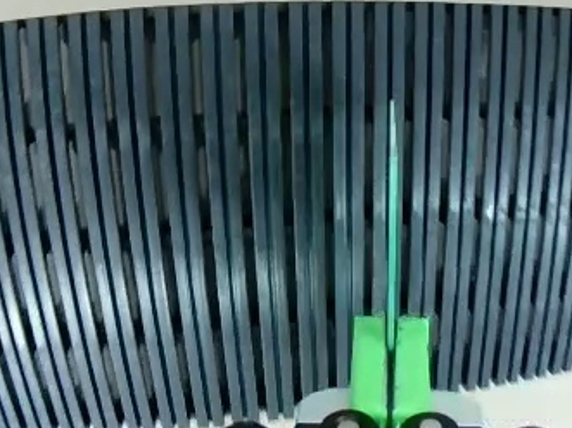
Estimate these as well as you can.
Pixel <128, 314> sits 9.5 in from the camera.
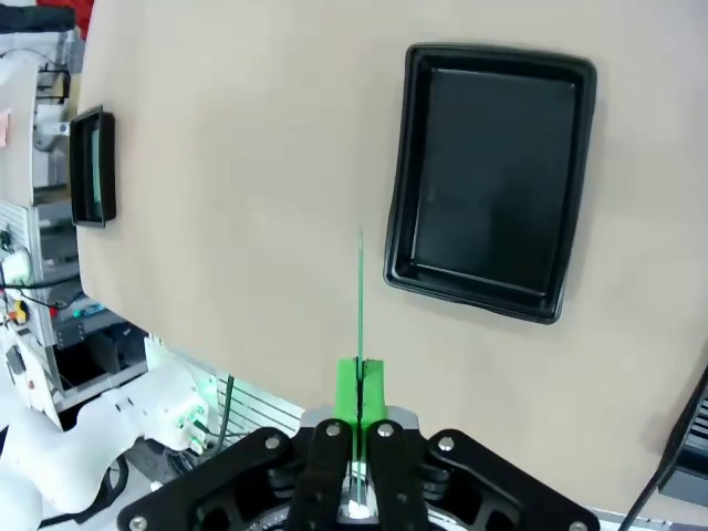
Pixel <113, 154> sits 19.9 in from the camera.
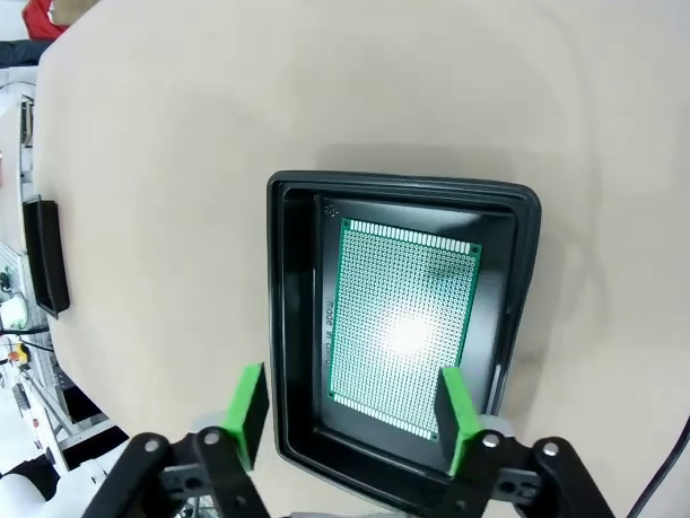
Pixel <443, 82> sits 7.3 in from the camera.
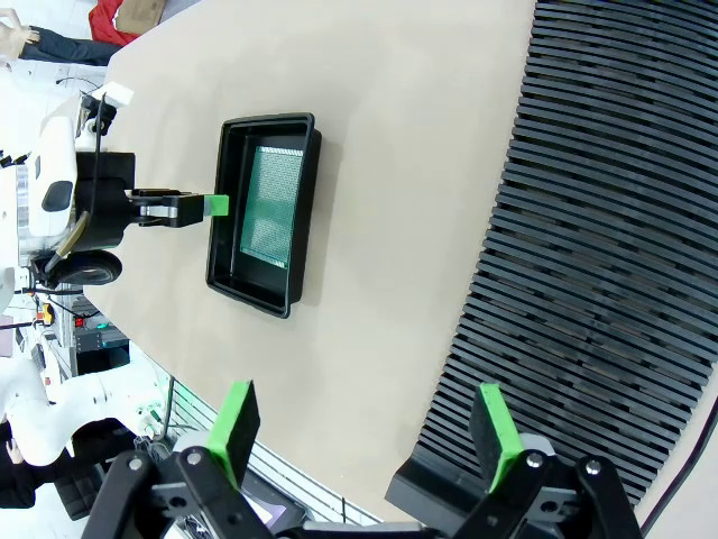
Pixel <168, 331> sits 22.2 in from the camera.
